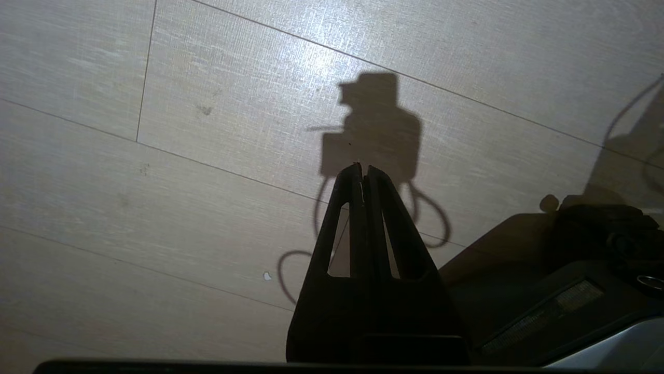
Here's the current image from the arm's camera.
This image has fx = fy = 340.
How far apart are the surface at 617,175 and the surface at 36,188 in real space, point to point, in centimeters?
84 cm
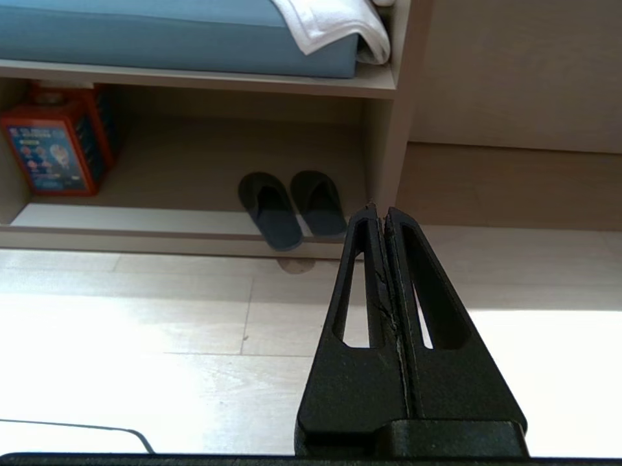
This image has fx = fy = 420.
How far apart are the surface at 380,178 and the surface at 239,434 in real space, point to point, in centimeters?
54 cm
